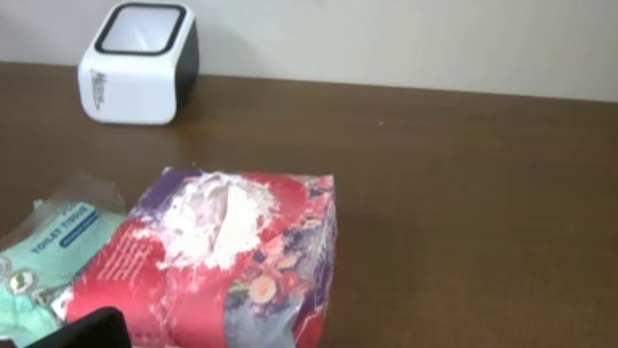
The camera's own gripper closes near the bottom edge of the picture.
Operator: Test item: indicate whether the teal packet is located left or right of the gripper.
Robot: left
Operator: Along the direction of approach, how far does the teal packet lie ahead of the tips? Give it in metres. Digits only.
Robot: 0.130
